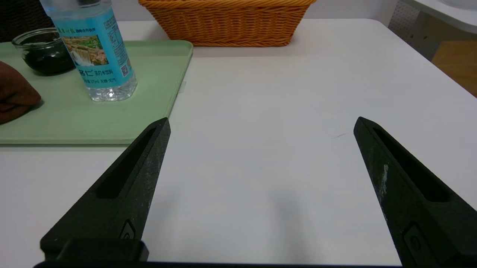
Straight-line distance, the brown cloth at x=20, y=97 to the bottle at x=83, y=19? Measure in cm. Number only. 13.7
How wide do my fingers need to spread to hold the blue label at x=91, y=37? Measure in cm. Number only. 6.1
